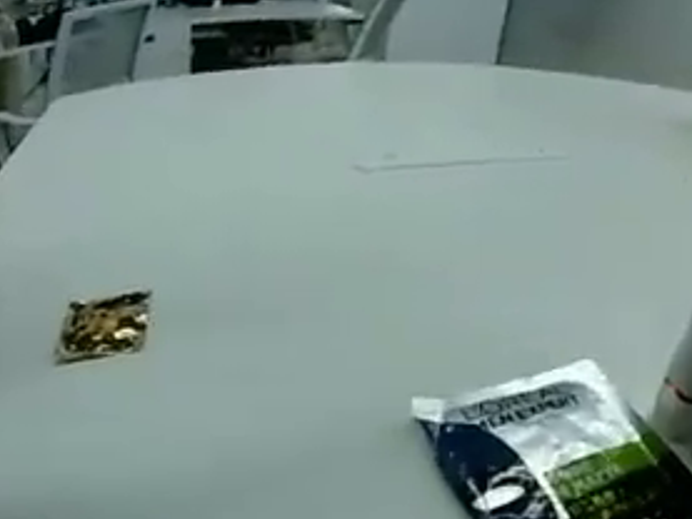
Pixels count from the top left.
Out of the small gold packet seen at column 103, row 325 and the round white table seen at column 316, row 230, closest to the camera is the small gold packet.
In camera coordinates, the dark green sachet seen at column 585, row 510 has a depth of 7.9 inches.
Along the camera's viewing axis, pixel column 453, row 290 is 14.3 inches out.
From where the picture was taken, pixel column 193, row 26 is about 85.7 inches away.
